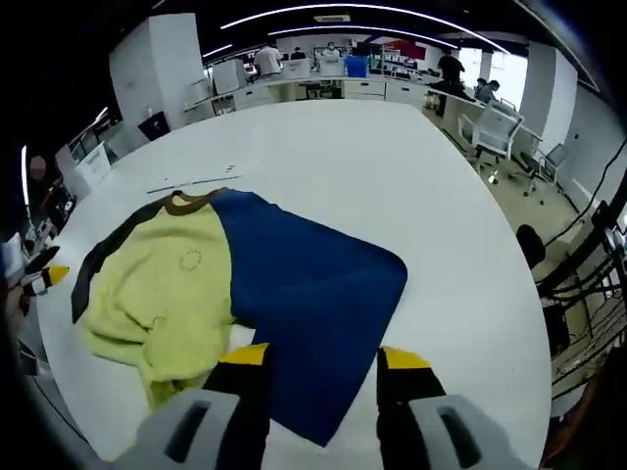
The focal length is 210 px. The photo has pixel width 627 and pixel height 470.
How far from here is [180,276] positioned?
0.20 meters

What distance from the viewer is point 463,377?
0.12 metres

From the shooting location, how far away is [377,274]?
183mm

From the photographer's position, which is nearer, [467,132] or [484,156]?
[467,132]

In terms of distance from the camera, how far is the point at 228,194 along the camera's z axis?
0.27 m

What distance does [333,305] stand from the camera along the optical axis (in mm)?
164

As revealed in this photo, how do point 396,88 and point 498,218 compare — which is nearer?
point 498,218

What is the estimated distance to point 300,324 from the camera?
155mm

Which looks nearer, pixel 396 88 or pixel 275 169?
pixel 275 169

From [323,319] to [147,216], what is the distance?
1.196ft

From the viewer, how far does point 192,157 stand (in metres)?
0.43

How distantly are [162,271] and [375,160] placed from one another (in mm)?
372

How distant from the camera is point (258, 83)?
156.0 cm

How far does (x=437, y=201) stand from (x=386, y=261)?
147mm

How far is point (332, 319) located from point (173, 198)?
0.33 metres

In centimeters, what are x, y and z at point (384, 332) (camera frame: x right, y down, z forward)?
(5.2, 6.7, 15.6)

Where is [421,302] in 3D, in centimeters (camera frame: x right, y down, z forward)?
(9.3, 4.7, 17.2)
